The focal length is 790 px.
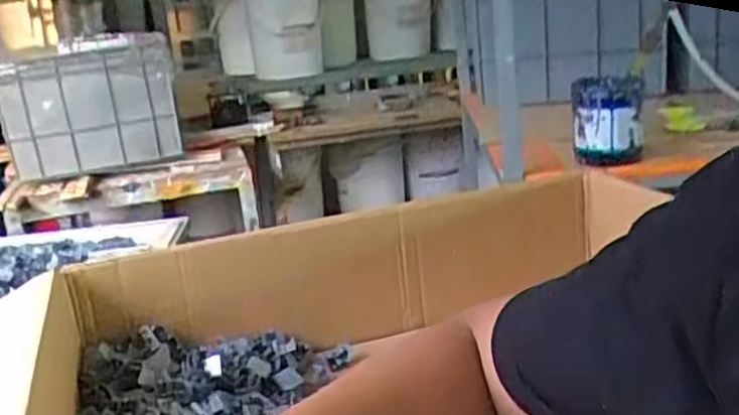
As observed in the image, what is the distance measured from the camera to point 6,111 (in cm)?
212.1

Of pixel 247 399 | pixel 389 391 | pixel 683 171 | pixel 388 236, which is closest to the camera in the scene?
pixel 389 391

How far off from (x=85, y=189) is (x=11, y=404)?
1209mm

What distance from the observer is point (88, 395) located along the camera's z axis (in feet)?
2.525

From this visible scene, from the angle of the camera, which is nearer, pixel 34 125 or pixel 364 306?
pixel 364 306

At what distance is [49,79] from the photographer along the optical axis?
2.002m

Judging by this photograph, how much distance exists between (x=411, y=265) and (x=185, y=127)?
1.424m

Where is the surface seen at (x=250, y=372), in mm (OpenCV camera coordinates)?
(-128, 177, 850)

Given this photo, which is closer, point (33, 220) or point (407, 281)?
point (407, 281)

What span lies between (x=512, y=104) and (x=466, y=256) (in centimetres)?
46.5

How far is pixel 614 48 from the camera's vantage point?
2.035 meters

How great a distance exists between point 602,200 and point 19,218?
158.8 centimetres

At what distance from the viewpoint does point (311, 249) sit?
3.094 ft

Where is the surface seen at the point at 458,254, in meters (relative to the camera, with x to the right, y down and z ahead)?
(0.115, 0.061, 1.023)

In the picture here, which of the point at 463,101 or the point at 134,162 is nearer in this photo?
the point at 134,162

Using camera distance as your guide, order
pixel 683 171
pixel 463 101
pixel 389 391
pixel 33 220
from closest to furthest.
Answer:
pixel 389 391, pixel 683 171, pixel 33 220, pixel 463 101

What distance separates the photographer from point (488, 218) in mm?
1008

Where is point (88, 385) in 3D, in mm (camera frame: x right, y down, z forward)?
(-283, 178, 793)

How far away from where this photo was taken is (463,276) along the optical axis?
105.3cm

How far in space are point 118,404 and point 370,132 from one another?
80.44 inches

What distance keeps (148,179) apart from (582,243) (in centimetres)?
138.6

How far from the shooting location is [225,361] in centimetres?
84.3

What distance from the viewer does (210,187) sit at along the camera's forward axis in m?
2.195
